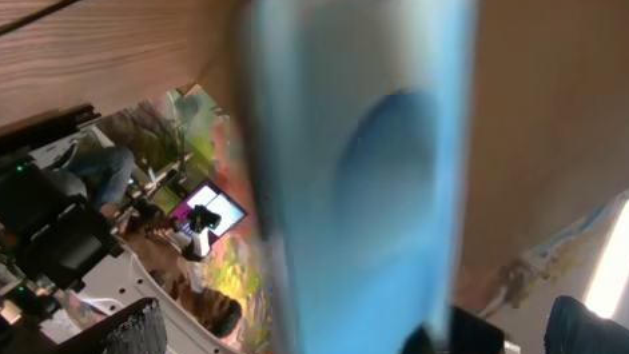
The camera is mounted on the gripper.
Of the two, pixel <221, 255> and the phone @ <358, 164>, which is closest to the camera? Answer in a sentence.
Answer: Of pixel <221, 255> and the phone @ <358, 164>, the shallower in depth is the phone @ <358, 164>.
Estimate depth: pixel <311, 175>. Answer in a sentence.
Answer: The estimated depth of pixel <311, 175> from the camera is 9 centimeters.
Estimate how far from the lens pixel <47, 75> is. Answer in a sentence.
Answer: In this image, the depth of pixel <47, 75> is roughly 42 centimeters.
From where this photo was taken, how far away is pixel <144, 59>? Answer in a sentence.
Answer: The z-distance from the camera to pixel <144, 59> is 58 centimeters.
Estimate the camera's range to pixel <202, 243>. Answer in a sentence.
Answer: Looking through the camera, pixel <202, 243> is about 196 centimeters away.
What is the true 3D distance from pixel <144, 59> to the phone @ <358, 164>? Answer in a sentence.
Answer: The straight-line distance between pixel <144, 59> and the phone @ <358, 164> is 56 centimeters.
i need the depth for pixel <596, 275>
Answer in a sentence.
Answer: From the look of it, pixel <596, 275> is 185 centimeters from the camera.
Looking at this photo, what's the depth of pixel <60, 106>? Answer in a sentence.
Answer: Looking through the camera, pixel <60, 106> is about 51 centimeters away.
